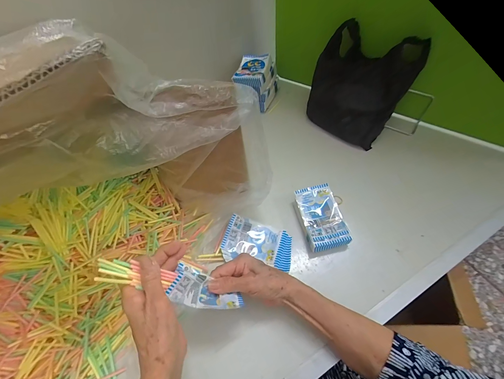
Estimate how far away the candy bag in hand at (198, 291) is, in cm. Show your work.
Opposite edges: (175, 272), (243, 305)
Actual span ~ 9.9 cm
Span in the image = sqrt((243 - 175)**2 + (305 - 272)**2) = 76 px
Focal length ~ 250 px
Distance from the camera = focal length * actual span / span in the image = 250 * 9.9 / 76 = 32.6 cm
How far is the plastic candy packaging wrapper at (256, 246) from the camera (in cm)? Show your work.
Opposite edges: (221, 240), (291, 253)
Actual span ~ 12.7 cm
Span in the image = sqrt((291 - 221)**2 + (253 - 240)**2) = 71 px
Distance from the camera = focal length * actual span / span in the image = 250 * 12.7 / 71 = 44.7 cm
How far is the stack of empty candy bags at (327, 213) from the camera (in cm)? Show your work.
Opposite edges: (312, 186), (332, 249)
Actual span ~ 12.1 cm
Span in the image = sqrt((332 - 312)**2 + (249 - 186)**2) = 66 px
Distance from the camera = focal length * actual span / span in the image = 250 * 12.1 / 66 = 45.8 cm
